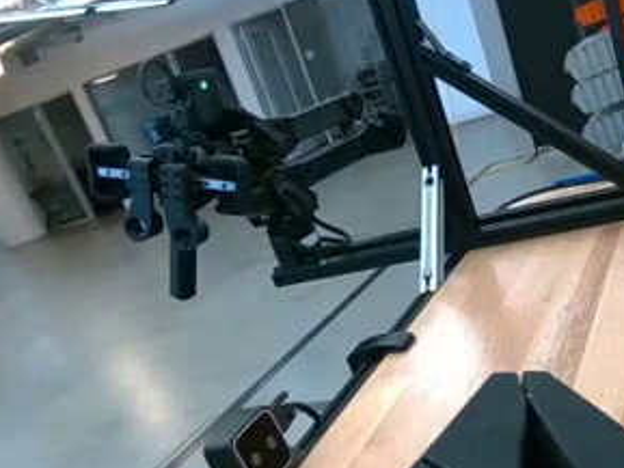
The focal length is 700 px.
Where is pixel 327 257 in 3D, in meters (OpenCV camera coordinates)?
(0.025, 0.033, 0.956)

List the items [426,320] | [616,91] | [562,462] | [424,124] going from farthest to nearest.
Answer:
[616,91]
[424,124]
[426,320]
[562,462]

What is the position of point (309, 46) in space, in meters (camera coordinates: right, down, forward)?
(0.019, -1.516, 5.864)

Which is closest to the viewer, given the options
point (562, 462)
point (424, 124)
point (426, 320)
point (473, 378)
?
point (562, 462)

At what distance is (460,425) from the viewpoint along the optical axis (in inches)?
3.14

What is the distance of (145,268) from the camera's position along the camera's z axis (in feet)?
18.647

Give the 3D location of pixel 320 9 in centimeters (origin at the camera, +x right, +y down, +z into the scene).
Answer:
(10.5, -179.1, 578.3)

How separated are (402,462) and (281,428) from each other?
9.5 cm

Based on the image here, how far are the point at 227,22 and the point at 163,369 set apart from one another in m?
3.253

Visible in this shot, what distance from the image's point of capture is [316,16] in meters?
5.798

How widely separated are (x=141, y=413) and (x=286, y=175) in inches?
107.17

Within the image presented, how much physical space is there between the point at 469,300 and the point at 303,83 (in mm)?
5437

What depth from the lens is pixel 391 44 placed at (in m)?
0.772

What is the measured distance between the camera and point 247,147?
0.918 m

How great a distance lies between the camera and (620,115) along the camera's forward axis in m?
2.908

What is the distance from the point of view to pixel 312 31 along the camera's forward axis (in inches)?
229.76

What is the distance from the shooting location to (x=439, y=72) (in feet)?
2.523

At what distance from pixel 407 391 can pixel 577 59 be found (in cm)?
279.5

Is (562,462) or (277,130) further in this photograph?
(277,130)

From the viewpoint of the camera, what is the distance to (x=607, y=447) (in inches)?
2.76

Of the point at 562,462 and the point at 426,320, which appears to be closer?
the point at 562,462

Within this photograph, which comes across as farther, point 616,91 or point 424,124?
point 616,91

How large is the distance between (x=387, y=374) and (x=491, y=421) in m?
0.517
